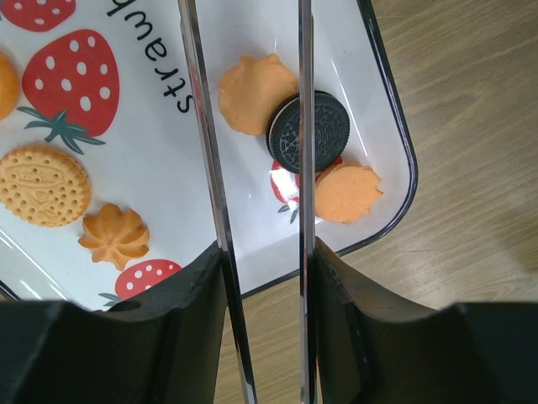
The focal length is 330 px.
Q1. Is the round orange biscuit at x=44, y=184 on the right-hand or left-hand side of the orange cookie at x=256, y=84 in this picture?
(A) left (B) right
A1. (A) left

Q2. Is the orange cookie at x=256, y=84 slimmer than 90mm?
(A) No (B) Yes
A2. (B) Yes

Q3. What horizontal direction, left or right, takes the round orange biscuit at x=44, y=184 to the black cookie at x=331, y=118 in this picture?
(A) left (B) right
A3. (B) right

Q4. Relative to the photo, should the round orange biscuit at x=44, y=184 be pushed down or up so it arrives at the orange cookie at x=256, y=84?
(A) down (B) up
A4. (B) up

